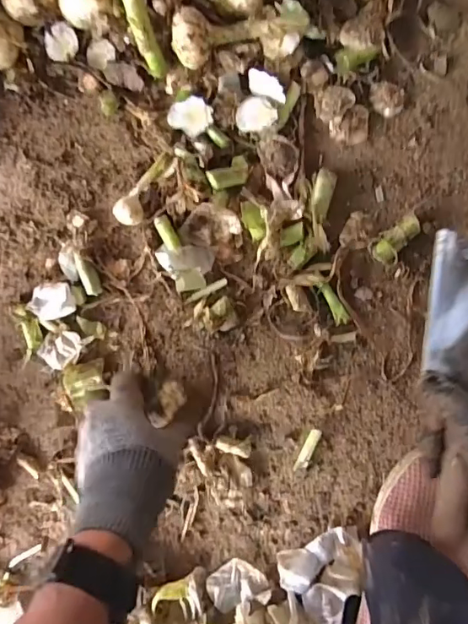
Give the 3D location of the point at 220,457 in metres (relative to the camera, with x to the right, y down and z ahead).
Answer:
(-0.012, 0.140, 0.481)

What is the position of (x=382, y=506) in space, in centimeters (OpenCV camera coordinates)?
(13.7, 17.8, 44.9)

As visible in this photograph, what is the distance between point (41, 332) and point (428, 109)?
42.3 centimetres

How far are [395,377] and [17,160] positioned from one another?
418mm

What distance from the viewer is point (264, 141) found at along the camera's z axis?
44.4 centimetres

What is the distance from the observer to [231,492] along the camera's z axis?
0.479 meters

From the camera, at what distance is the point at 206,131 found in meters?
0.444

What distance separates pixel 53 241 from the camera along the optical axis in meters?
0.482

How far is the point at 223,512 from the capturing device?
484 millimetres

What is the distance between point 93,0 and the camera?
410 millimetres

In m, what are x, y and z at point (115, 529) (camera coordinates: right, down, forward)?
(-0.078, 0.144, 0.338)

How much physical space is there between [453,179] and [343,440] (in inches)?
10.59

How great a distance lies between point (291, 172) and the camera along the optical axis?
0.445 meters

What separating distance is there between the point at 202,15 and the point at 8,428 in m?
0.426

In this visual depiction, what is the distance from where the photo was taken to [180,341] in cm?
47.8

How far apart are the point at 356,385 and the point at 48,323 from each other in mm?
300

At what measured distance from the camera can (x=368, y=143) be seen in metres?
0.450

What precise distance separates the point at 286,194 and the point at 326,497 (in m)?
0.292
